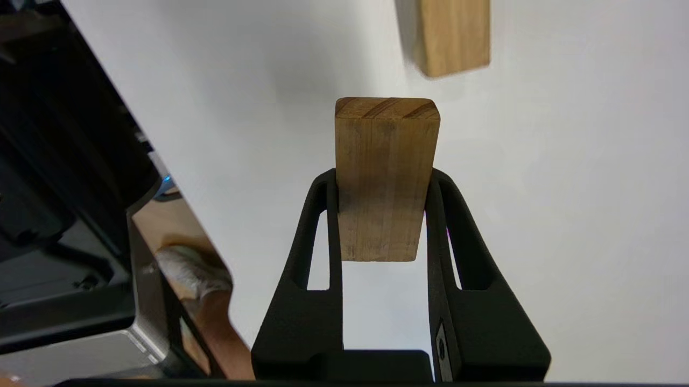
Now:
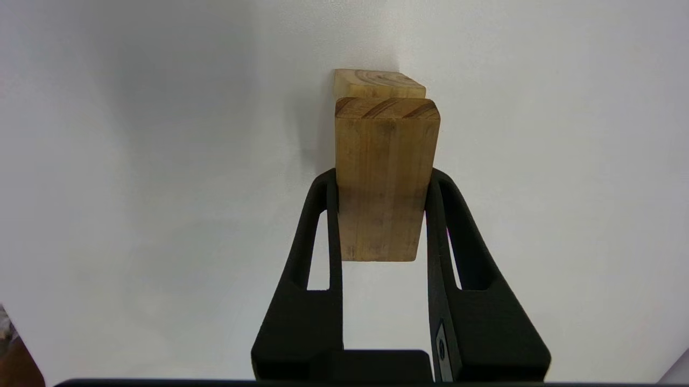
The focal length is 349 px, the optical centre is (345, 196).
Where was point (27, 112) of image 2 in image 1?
[195, 66]
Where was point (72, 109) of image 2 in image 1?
[222, 55]
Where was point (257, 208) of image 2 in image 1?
hidden
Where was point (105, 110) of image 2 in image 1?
[242, 50]
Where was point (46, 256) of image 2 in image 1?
[226, 180]
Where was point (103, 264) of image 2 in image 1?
[264, 181]
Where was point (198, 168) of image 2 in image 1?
[317, 83]
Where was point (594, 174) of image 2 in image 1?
out of view
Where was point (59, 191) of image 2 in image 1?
[225, 126]
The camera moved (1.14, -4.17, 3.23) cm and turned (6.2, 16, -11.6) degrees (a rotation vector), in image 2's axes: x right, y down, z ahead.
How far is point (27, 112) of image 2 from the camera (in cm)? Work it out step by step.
Same point in image 1: (195, 66)
Lens distortion: small
Without the rotation = (195, 66) rotated by (-6.2, -16, 11.6) degrees = (102, 49)
Disparity in x = 102 - 27 = 75 px
Pixels from centre = 102 - 345 = -243 px
Depth = (focal length * move right - pixels from centre * move ahead) / disparity = (349 * 1.14 - (-243) * 3.23) / 75 = (397.86 - (-784.89)) / 75 = 1182.75 / 75 = 15.8 cm
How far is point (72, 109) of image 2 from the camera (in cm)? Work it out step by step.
Same point in image 1: (222, 55)
Lens distortion: small
Without the rotation = (222, 55) rotated by (-6.2, -16, 11.6) degrees = (139, 47)
Disparity in x = 139 - 72 = 67 px
Pixels from centre = 139 - 345 = -206 px
Depth = (focal length * move right - pixels from centre * move ahead) / disparity = (349 * 1.14 - (-206) * 3.23) / 67 = (397.86 - (-665.38)) / 67 = 1063.24 / 67 = 15.9 cm
